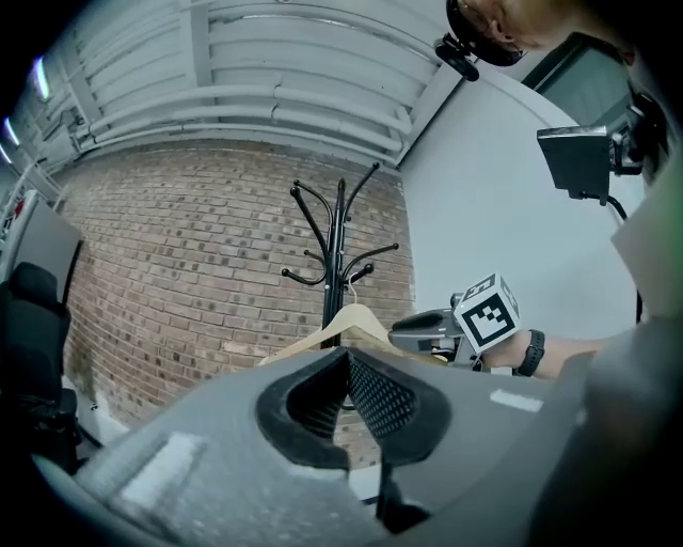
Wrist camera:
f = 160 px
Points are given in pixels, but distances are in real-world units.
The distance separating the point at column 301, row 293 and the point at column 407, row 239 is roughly 82.1 cm.
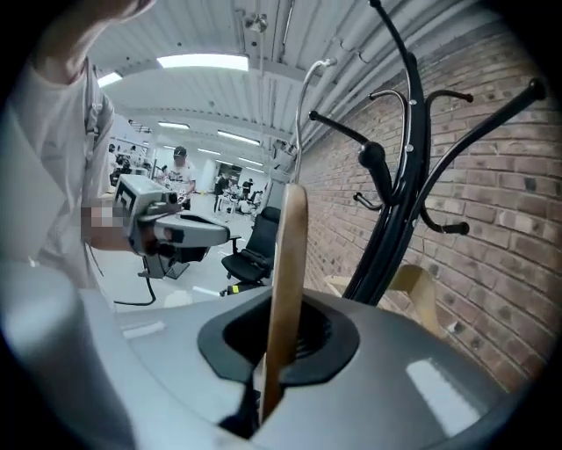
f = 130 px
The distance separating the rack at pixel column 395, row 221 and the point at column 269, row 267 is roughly 142.1 cm.
